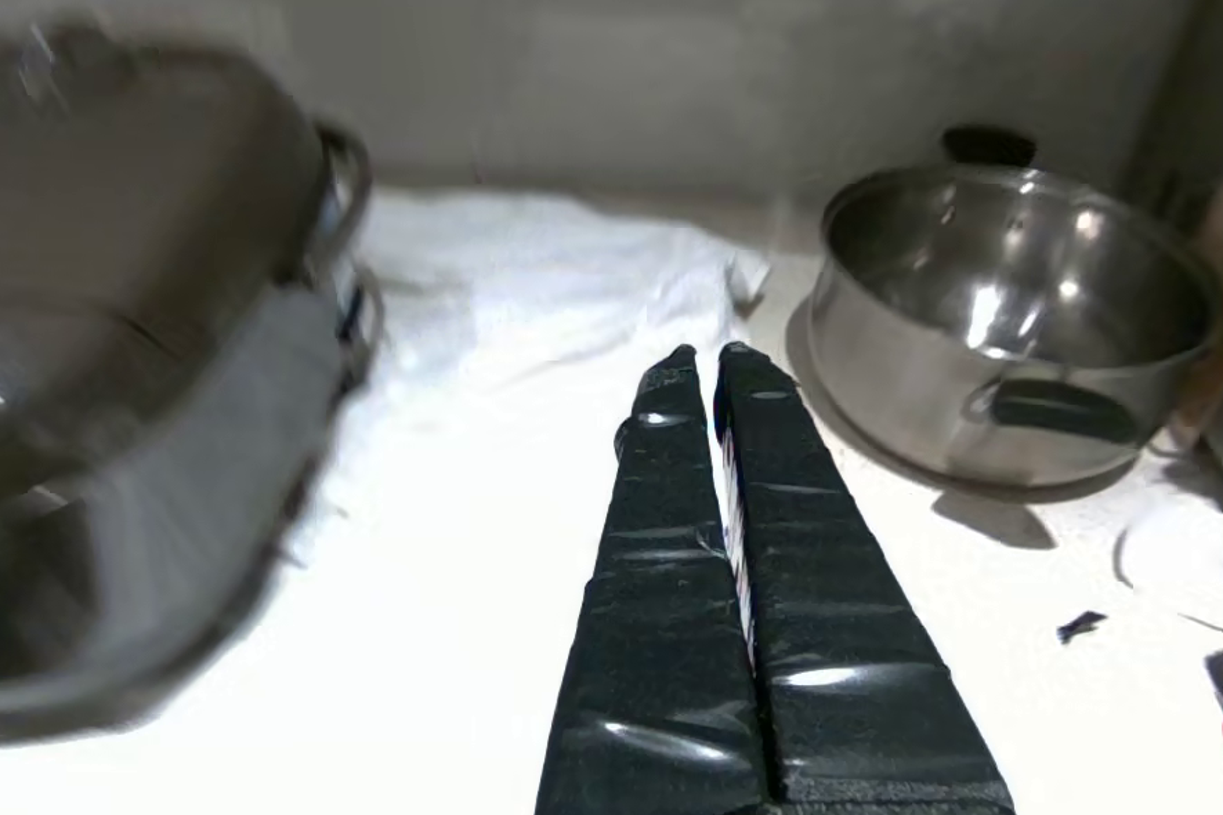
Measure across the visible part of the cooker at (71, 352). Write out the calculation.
Actual size ≈ 35.6 cm
Edge pixels: (71, 21), (71, 730)
Apparent size = 730 - 21 = 709 px
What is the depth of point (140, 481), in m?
0.33
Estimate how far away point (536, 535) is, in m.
0.49
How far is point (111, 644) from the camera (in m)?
0.35
